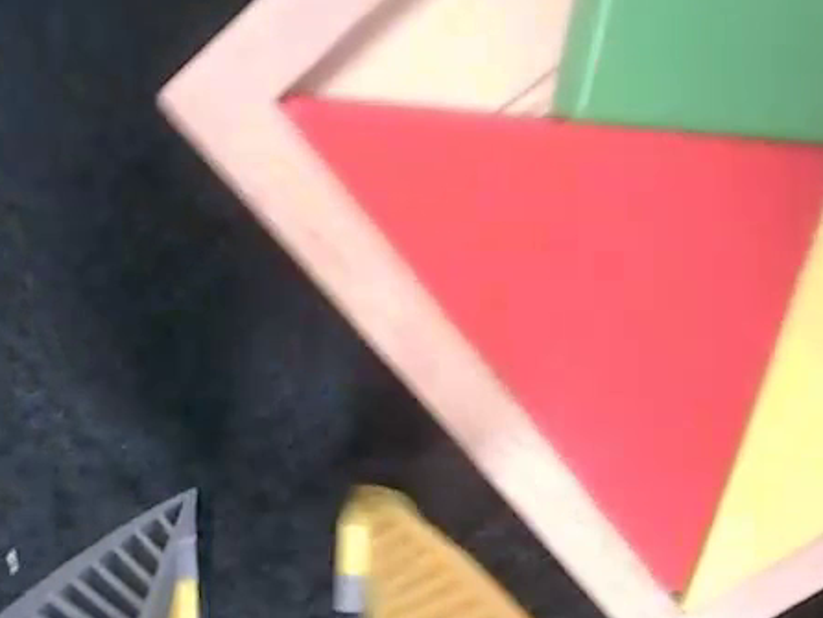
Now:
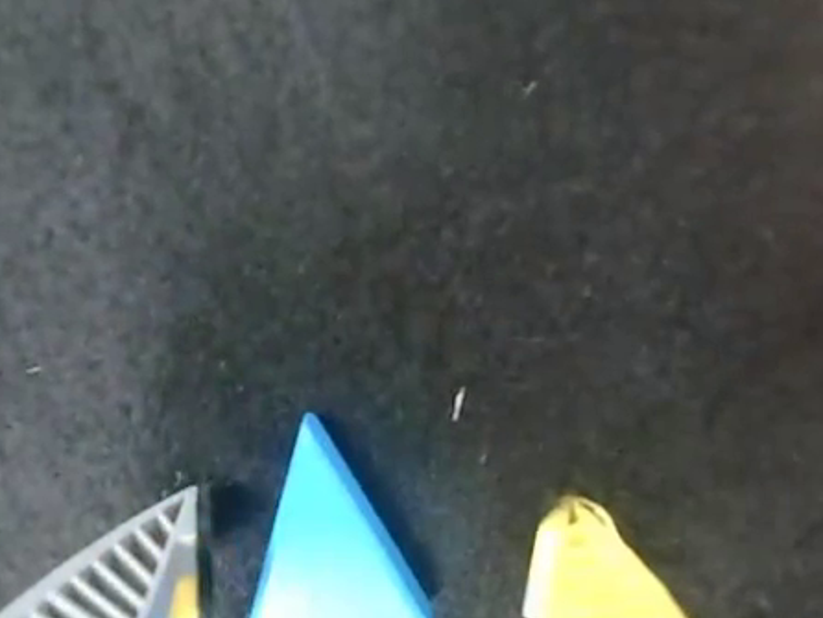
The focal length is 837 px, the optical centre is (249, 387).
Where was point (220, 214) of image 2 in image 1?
out of view
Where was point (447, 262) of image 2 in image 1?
out of view
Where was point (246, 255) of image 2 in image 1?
out of view
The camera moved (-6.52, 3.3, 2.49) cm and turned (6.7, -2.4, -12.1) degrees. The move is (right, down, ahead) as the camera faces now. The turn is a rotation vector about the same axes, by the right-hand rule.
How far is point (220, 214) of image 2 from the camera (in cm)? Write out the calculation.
Match in image 1: out of view, so can't triangulate
Depth ≈ 10.3 cm
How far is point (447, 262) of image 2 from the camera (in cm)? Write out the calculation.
Match in image 1: out of view, so can't triangulate
Depth ≈ 10.2 cm
